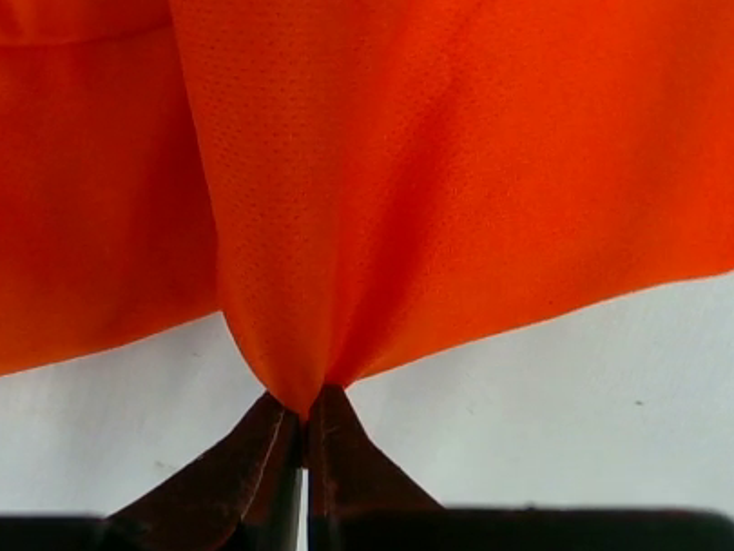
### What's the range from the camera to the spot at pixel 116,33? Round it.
0.16 m

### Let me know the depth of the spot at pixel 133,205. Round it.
0.17 m

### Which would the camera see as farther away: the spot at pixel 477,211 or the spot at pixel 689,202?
The spot at pixel 689,202

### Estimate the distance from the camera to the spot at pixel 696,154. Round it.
0.21 m

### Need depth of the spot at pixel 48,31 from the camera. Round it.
0.15 m

